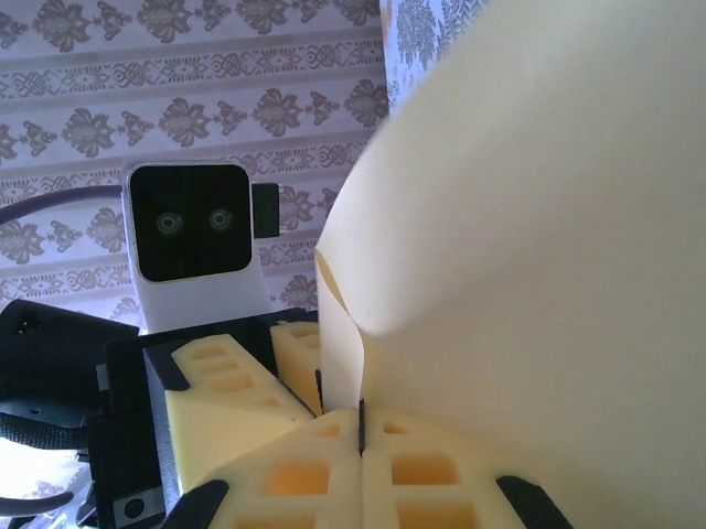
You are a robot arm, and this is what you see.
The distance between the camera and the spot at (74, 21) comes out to 579 millimeters.
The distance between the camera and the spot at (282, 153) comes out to 647 millimeters.
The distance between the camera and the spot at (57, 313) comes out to 210 millimeters.
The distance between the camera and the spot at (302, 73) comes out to 623 millimeters.
